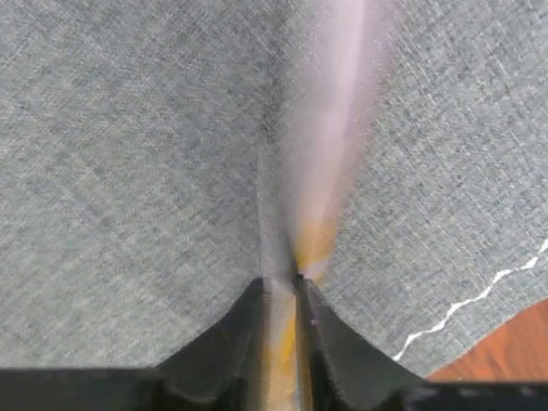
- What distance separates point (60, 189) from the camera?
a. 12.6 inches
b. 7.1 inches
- b
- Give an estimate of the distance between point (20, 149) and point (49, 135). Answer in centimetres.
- 1.1 centimetres
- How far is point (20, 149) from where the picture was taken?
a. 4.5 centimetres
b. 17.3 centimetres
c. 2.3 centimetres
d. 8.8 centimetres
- b
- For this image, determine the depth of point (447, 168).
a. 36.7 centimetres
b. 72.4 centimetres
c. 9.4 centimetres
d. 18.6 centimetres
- d
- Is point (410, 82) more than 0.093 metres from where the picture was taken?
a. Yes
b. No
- a
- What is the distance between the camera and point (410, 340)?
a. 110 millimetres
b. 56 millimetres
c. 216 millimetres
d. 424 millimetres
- c
